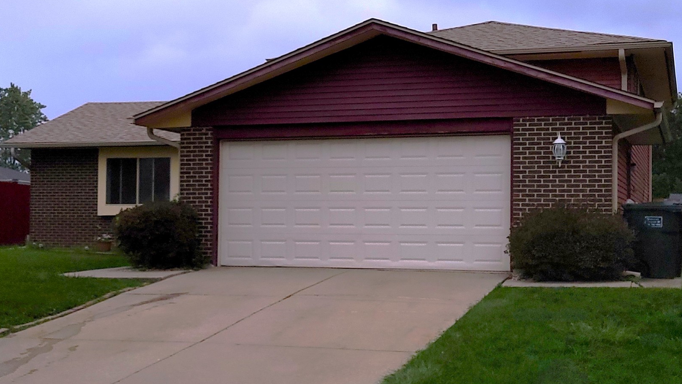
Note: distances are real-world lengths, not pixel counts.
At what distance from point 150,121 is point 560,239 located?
7.38 metres

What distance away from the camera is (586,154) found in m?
12.4

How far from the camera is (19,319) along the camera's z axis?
973 centimetres

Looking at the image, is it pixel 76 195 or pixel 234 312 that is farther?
pixel 76 195

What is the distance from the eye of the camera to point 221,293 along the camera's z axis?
11.0 meters

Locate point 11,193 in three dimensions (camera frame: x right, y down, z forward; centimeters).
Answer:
(-948, 5, 2340)

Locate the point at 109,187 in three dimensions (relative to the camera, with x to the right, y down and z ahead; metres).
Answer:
(-5.76, -0.12, 20.25)

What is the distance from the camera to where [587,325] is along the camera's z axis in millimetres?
7845

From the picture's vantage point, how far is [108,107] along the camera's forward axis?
2453 cm

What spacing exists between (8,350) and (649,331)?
639 cm

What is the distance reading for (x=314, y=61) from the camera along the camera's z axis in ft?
44.7

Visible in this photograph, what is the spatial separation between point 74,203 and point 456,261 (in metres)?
11.4

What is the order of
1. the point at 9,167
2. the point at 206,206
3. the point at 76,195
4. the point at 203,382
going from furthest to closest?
the point at 9,167 → the point at 76,195 → the point at 206,206 → the point at 203,382

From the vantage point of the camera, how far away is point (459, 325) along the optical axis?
8.39 meters

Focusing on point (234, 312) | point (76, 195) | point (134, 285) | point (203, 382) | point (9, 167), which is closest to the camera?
point (203, 382)

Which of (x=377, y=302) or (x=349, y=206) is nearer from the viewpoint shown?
(x=377, y=302)

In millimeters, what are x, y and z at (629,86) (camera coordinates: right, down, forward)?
(5298, -1931, 15197)

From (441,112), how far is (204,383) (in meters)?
7.30

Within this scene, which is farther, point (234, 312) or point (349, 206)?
point (349, 206)

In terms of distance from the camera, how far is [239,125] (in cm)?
1404

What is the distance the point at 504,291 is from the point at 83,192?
13314 millimetres

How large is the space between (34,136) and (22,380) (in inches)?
588

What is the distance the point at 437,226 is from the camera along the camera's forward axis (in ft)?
43.1
